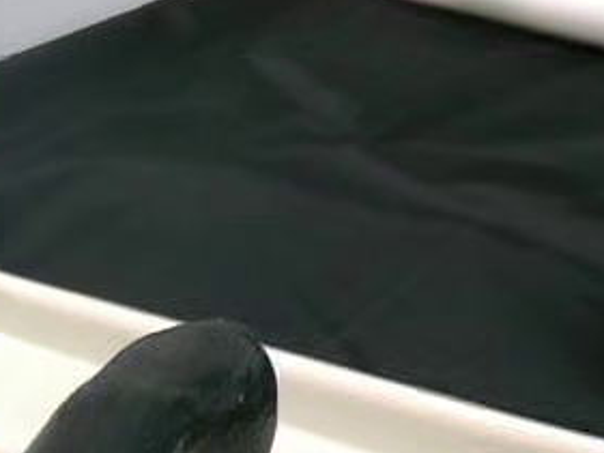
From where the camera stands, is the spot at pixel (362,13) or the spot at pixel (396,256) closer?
The spot at pixel (396,256)
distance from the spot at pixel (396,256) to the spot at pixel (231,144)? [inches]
4 inches
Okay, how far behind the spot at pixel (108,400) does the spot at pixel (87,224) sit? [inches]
11 inches
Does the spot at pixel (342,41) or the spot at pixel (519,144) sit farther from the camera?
The spot at pixel (342,41)
